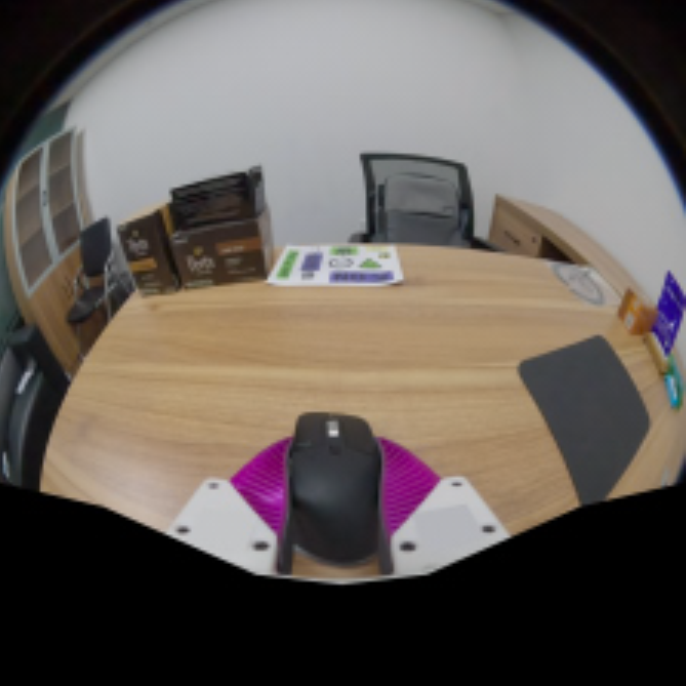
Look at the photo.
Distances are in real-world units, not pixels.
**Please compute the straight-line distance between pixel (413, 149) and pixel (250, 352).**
1.511 meters

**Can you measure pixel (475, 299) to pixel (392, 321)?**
0.138 meters

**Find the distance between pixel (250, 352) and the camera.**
0.284 meters

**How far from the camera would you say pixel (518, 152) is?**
1.072 meters

